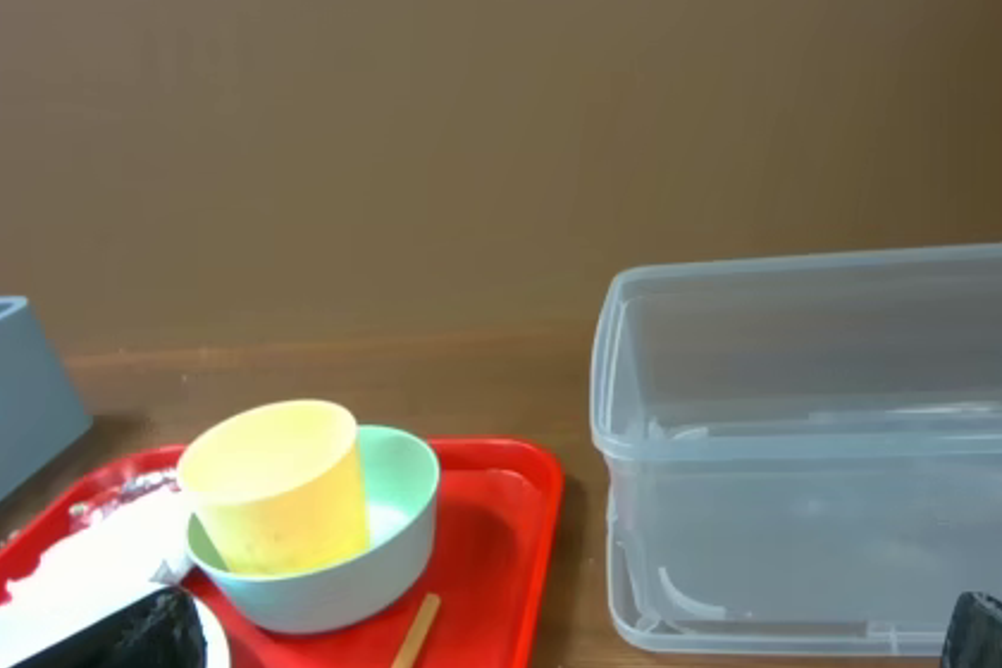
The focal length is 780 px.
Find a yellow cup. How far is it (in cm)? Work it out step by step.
Location: (270, 540)
Endpoints: (190, 500), (360, 478)
Size in the image = sqrt((360 - 190)**2 + (500 - 478)**2) = 171 px
Real size ~ 6.6 cm
Distance = focal length * real size / size in the image = 780 * 6.6 / 171 = 30.1 cm
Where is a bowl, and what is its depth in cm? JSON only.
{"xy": [306, 602], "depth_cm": 32.5}
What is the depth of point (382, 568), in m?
0.334
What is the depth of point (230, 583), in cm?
32.2
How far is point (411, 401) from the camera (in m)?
0.544
